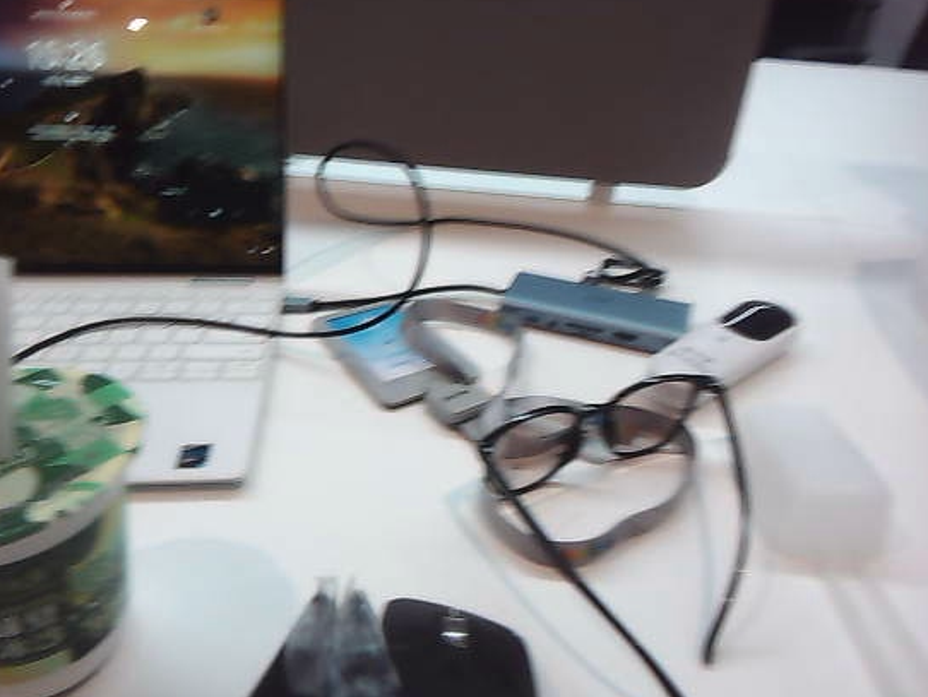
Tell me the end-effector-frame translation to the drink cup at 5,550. 10.5 cm left, 9.3 cm down, 8.6 cm forward
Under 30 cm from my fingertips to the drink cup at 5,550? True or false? true
